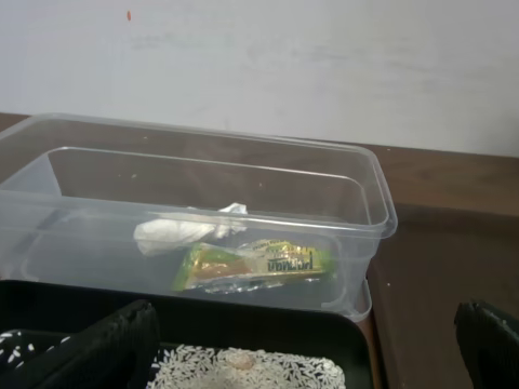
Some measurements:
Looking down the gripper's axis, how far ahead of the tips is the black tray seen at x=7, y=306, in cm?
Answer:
10.9 centimeters.
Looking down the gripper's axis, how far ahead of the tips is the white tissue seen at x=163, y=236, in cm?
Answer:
14.1 centimeters.
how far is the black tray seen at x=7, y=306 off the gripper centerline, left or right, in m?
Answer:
Left 0.205 meters.
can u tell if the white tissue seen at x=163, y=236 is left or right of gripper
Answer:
Left.
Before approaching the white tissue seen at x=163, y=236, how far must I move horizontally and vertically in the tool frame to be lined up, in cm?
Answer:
Left 10.2 centimeters and down 6.5 centimeters.
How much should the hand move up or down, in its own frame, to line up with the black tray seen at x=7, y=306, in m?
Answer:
Down 0.102 meters.
